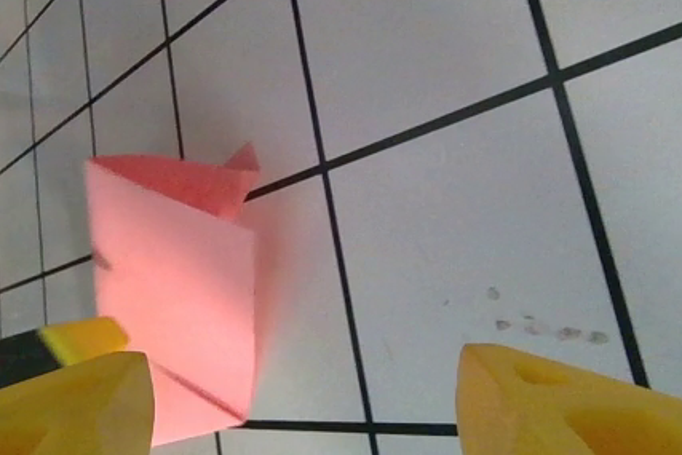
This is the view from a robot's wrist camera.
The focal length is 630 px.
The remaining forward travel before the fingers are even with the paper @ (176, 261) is 16 centimeters.
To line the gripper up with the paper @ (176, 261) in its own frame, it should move 5 centimeters left and 9 centimeters down.
